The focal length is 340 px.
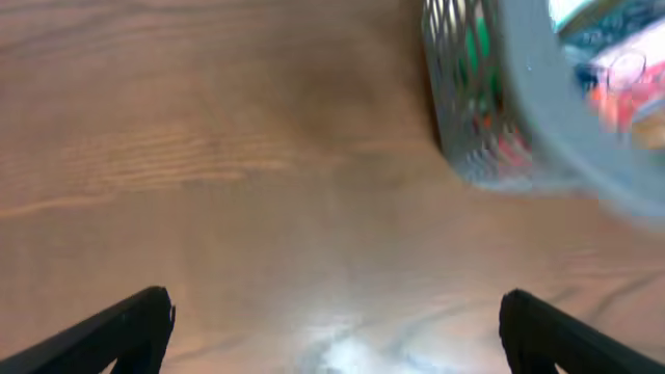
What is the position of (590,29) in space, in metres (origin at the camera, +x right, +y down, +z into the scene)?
(0.187, -0.116, 0.244)

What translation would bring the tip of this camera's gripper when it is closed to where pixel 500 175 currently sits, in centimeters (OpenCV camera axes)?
(13.2, -4.4, 17.3)

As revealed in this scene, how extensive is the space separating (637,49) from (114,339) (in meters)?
0.323

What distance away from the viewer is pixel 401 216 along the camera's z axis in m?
0.381

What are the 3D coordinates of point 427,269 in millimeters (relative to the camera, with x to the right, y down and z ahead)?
(102, 90, 372)

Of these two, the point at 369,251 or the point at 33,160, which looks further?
the point at 33,160

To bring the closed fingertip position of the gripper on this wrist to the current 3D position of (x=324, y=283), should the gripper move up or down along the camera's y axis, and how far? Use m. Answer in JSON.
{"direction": "down", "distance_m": 0.072}

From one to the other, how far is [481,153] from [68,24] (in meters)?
0.535

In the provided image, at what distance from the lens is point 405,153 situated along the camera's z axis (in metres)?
0.391

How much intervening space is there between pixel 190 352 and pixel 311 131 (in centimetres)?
28.6

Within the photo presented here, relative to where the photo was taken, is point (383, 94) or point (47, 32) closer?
point (383, 94)

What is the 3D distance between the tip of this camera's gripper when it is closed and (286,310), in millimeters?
302

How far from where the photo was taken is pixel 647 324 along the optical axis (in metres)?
0.352

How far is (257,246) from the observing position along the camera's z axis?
0.386 meters

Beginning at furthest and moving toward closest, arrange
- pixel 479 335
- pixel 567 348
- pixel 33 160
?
1. pixel 33 160
2. pixel 479 335
3. pixel 567 348

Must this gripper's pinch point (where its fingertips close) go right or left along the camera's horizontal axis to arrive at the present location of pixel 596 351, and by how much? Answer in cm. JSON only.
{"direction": "right", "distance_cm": 4.8}

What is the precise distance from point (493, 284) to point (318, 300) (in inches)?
7.55

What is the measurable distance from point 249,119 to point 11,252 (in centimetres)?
32.8

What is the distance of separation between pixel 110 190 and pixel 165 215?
3.07 inches

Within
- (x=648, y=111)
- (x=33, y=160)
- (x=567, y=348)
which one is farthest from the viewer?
(x=33, y=160)

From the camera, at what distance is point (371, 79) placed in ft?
1.330

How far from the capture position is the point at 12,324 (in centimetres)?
39.0

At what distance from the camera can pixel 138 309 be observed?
0.271ft

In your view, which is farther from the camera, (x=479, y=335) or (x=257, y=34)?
(x=257, y=34)

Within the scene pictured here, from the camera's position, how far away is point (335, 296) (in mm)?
374

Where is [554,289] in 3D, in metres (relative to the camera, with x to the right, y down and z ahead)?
(0.237, 0.110, 0.361)

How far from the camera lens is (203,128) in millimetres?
409
